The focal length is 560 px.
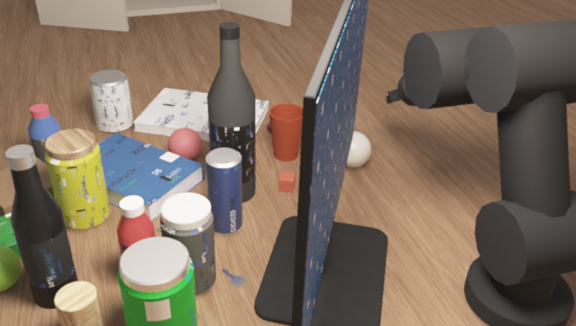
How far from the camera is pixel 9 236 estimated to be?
82.5 centimetres

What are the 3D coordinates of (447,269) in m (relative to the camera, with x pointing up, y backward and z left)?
(-0.159, -0.841, -0.237)

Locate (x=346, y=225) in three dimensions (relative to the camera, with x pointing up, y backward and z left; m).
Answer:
(-0.101, -0.902, -0.093)

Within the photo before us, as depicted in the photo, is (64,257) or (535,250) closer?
(535,250)

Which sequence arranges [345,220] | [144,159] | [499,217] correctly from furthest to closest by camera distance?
[144,159] > [345,220] > [499,217]

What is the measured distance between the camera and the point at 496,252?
0.719 metres

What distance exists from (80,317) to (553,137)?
0.600m

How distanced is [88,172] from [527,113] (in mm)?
610

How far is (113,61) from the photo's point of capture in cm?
143.5

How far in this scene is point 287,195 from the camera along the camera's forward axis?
0.981 m

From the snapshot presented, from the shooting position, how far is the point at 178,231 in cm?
71.5

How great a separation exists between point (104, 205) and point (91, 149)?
0.107m

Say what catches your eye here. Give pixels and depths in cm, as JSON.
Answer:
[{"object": "can", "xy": [111, 100], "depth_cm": 109.4}, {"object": "cylinder", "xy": [79, 313], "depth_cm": 66.0}, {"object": "jar", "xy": [157, 291], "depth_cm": 64.3}, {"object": "monitor", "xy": [319, 183], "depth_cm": 49.4}]

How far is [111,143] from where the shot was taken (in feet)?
3.423

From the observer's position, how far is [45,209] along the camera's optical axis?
2.236 ft

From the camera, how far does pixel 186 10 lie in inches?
69.57

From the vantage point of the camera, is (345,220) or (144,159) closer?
(345,220)

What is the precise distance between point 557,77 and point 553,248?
0.200m
